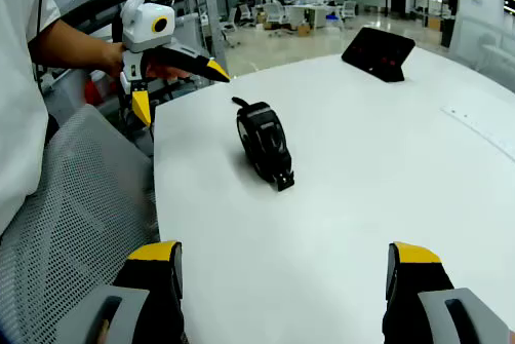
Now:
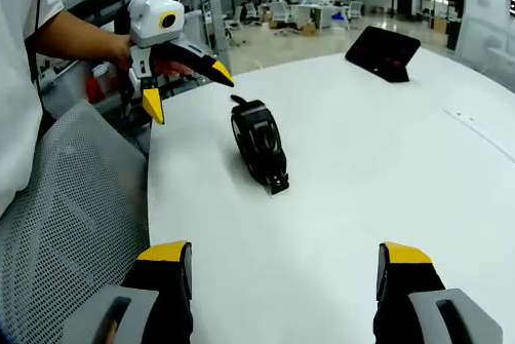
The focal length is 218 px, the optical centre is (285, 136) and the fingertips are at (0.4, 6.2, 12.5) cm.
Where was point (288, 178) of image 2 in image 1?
[294, 175]
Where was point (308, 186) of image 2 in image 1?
[311, 186]
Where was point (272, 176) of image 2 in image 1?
[278, 173]
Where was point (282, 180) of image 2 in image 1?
[288, 177]
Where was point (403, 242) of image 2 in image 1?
[412, 242]
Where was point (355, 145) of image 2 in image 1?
[355, 144]
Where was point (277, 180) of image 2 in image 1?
[283, 177]
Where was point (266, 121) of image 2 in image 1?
[272, 122]
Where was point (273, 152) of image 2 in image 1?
[279, 151]
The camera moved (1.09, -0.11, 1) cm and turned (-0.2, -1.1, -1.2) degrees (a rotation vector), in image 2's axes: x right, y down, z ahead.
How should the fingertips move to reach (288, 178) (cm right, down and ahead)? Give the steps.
Same point in image 1: (294, 175)
Lens distortion: small
Corrected for the turn = (294, 175) rotated by (0.2, 1.1, 1.2) degrees = (297, 174)
Disparity in x = 297 - 288 = 9 px, too small to triangulate
Depth ≈ 25.9 cm
Right of the camera = (x - centre x) × depth / focal length = (288 - 285) × 25.9 / 218 = 0.4 cm
Down from the camera = (y - centre y) × depth / focal length = (178 - 136) × 25.9 / 218 = 5.0 cm
Offset = (right, down, depth) - fingertips = (0.4, 5.0, 25.9) - (0.4, 6.2, 12.5) = (0.0, -1.2, 13.4) cm
Would the fingertips close on that exact spot? no
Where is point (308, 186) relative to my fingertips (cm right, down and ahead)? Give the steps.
Same point in image 1: (311, 186)
Lens distortion: small
Corrected for the turn = (311, 186) rotated by (0.2, 1.1, 1.2) degrees = (314, 186)
Disparity in x = 314 - 308 = 6 px, too small to triangulate
Depth ≈ 25.8 cm
Right of the camera ≈ 2.8 cm
Down from the camera ≈ 6.1 cm
Offset = (right, down, depth) - fingertips = (2.8, 6.1, 25.8) - (0.4, 6.2, 12.5) = (2.4, -0.1, 13.3) cm
Would the fingertips close on that exact spot? no
